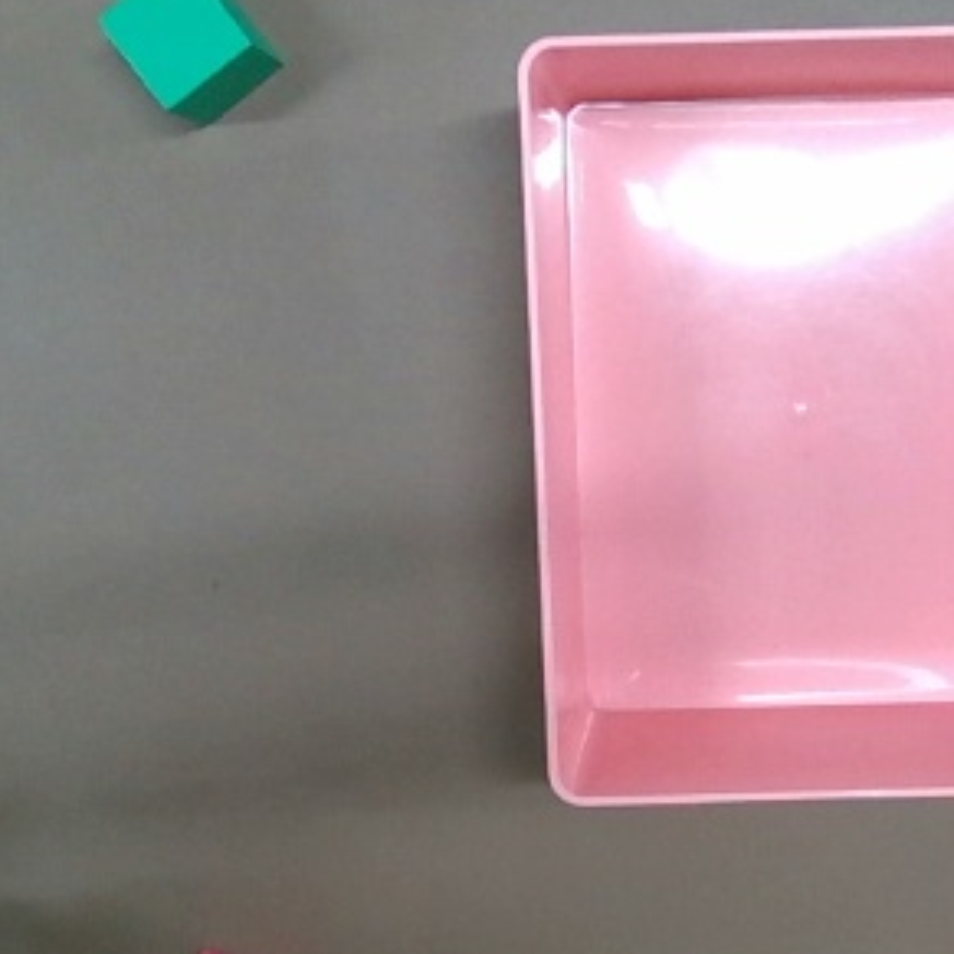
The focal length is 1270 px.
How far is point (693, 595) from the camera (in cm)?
64.3
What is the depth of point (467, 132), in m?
0.599
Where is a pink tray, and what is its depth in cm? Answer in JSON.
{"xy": [821, 254], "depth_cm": 60.8}
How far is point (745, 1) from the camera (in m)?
0.586
